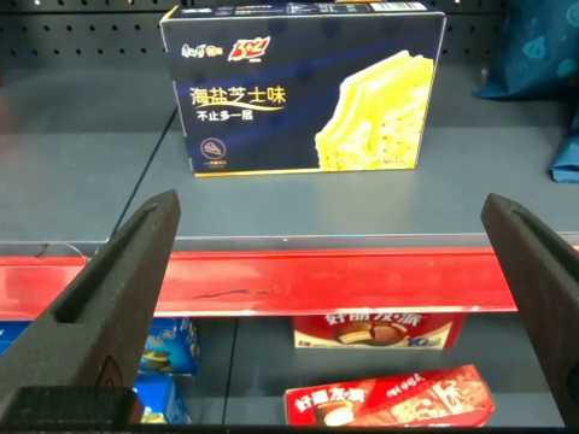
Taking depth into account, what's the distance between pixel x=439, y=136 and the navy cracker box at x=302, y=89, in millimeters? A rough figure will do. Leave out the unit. 144
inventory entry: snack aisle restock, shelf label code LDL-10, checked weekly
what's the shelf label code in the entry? LDL-10
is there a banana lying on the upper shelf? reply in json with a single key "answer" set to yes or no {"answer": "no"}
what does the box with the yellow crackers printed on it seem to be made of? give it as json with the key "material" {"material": "cardboard"}
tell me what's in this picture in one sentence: a gripper's two dark fingers reach toward grey store shelves with a red front strip, holding a navy cracker box on top and red and blue snack packages below.
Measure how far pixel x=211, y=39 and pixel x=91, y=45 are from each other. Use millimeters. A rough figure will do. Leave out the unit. 329
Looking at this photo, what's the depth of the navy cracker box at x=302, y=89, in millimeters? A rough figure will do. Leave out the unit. 282
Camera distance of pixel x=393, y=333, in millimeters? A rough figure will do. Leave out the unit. 658
